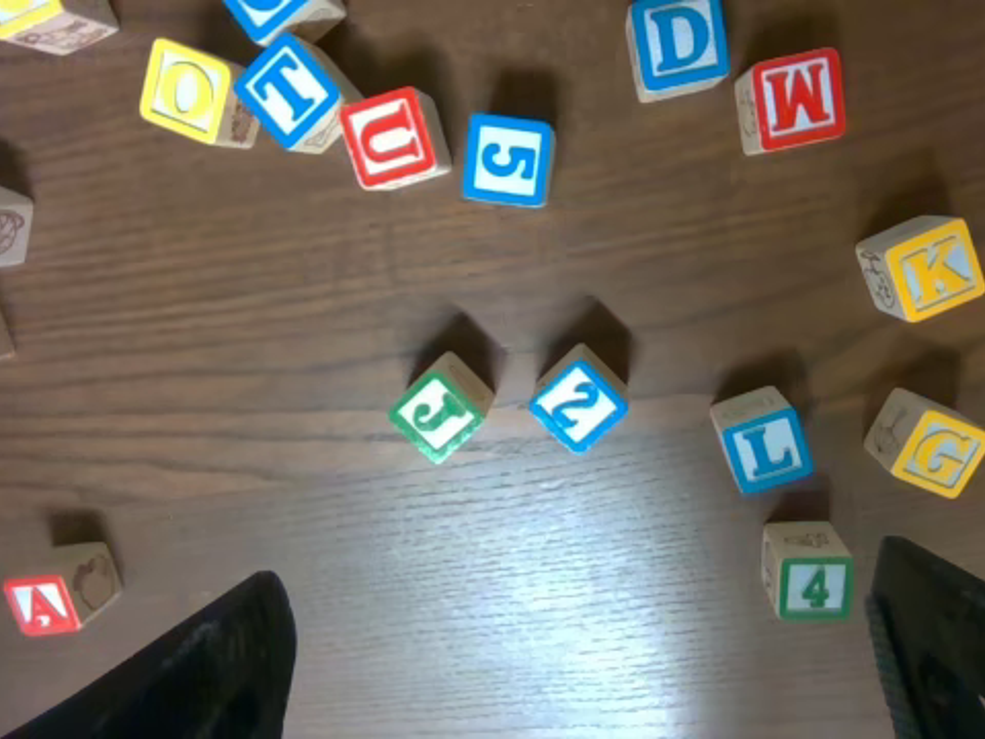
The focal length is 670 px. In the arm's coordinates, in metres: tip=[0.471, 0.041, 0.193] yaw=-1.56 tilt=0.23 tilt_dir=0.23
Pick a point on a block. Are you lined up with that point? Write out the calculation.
Block: at (920, 265)
Spot straight below the gripper: (583, 367)
Offset right in the image ≈ 0.123 m
Offset up in the image ≈ 0.041 m
Image right, in the arm's axes = (cos(yaw), sin(yaw)) = (cos(-1.56), sin(-1.56)) = (0.011, -1.000)
Image up, in the arm's axes = (-sin(yaw), cos(yaw)) = (1.000, 0.011)
Move = offset right * image right + offset up * image up = 0.123 * (0.011, -1.000) + 0.041 * (1.000, 0.011) = (0.042, -0.123) m
Goal = tip + move = (0.471, 0.041) + (0.042, -0.123) = (0.513, -0.082) m
Length of the move = sqrt(0.042^2 + (-0.123)^2) = 0.130 m
Lined up (within 0.02 m)? 0.130 >= 0.02, so no
